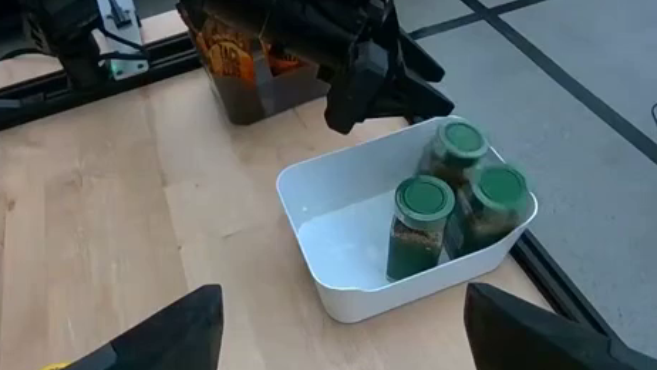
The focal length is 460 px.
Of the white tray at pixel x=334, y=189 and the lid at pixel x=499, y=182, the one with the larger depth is the white tray.
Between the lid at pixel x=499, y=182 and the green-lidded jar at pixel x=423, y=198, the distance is 6.2 centimeters.
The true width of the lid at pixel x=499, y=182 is 4.1 centimeters.
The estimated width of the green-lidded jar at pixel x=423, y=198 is 4.0 centimeters.
